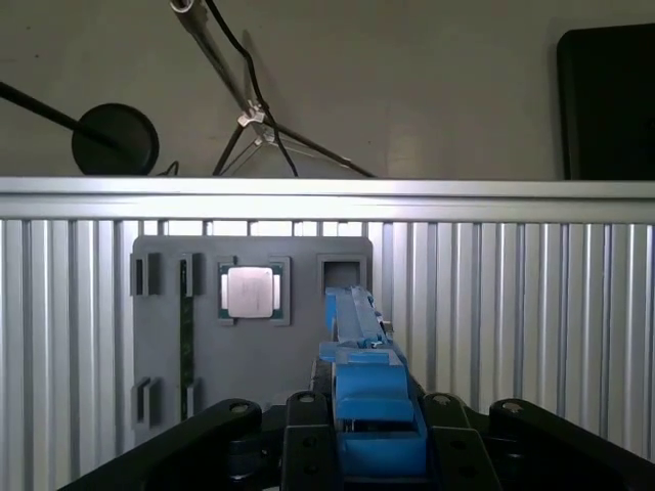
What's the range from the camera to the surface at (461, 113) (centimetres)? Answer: 122.6 centimetres
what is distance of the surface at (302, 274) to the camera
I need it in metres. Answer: 0.352 metres
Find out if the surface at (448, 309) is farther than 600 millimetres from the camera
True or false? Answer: False
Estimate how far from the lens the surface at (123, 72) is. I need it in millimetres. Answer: 1195 millimetres
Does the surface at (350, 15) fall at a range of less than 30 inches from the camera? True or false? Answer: False
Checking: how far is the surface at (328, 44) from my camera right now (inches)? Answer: 47.9 inches
